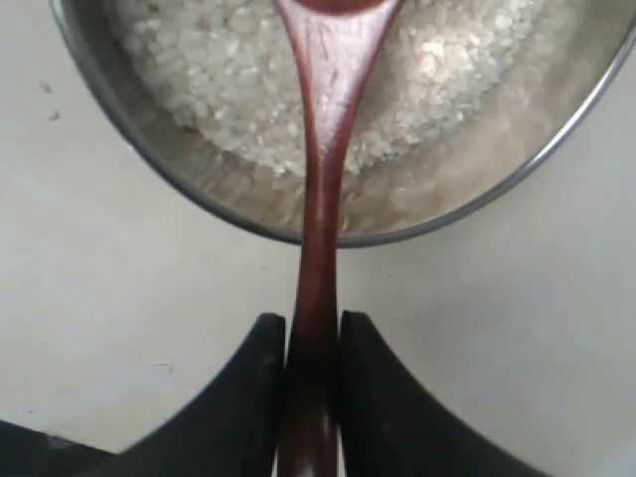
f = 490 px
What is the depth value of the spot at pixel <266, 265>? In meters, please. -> Approx. 0.210 m.
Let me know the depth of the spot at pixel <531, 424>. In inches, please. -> Approx. 14.1 in.
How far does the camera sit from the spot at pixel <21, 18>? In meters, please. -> Approx. 0.138 m.
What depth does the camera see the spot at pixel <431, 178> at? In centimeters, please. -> Approx. 15.4 cm.
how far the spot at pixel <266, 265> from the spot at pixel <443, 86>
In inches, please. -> Approx. 4.1 in.
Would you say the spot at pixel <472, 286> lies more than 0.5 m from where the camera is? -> Nope.
